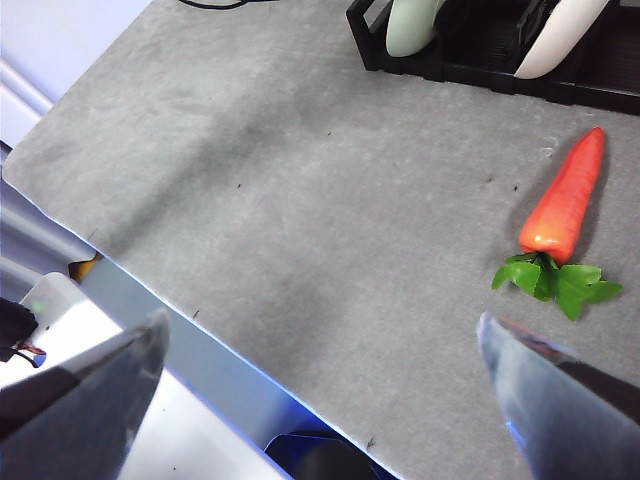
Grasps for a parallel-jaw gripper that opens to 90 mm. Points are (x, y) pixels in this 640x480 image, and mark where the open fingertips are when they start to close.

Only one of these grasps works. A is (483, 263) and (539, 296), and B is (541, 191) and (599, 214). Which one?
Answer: B

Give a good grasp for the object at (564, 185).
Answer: [[529, 201], [600, 224]]

